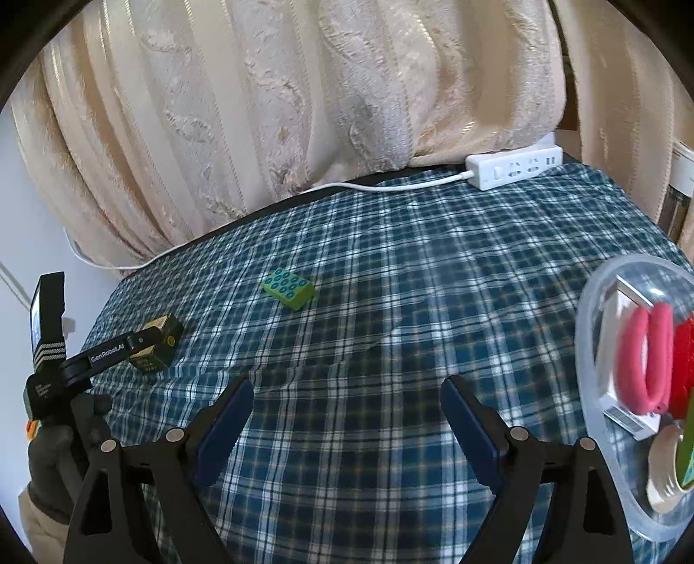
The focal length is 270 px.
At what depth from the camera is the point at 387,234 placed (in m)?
0.27

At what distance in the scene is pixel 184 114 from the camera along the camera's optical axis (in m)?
0.26

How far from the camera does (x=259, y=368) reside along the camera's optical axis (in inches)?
7.88

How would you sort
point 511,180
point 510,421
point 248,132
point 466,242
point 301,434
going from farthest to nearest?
point 248,132 → point 511,180 → point 466,242 → point 301,434 → point 510,421

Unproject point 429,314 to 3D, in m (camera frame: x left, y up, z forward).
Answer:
(-0.058, -0.007, 0.187)

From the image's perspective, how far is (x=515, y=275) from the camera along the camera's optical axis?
7.18 inches

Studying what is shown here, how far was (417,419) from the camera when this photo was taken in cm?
14.0

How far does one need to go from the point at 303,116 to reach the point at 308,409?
1.145 ft

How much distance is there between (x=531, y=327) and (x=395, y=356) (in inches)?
3.82

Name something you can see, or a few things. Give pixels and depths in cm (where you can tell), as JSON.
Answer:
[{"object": "tin", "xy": [156, 343], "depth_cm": 22.9}, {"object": "white power strip", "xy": [513, 167], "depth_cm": 25.9}, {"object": "green brick", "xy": [288, 289], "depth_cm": 23.6}, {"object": "clear bowl", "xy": [585, 313]}]

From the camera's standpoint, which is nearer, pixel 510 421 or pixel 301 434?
pixel 510 421

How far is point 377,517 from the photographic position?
0.354 ft

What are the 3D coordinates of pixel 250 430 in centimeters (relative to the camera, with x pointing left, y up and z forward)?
(6.9, -8.8, 16.5)

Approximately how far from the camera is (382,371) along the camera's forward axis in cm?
16.8

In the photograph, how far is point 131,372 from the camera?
0.824ft

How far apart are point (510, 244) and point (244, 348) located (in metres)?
0.26

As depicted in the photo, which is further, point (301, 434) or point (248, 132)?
point (248, 132)

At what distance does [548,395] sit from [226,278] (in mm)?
347
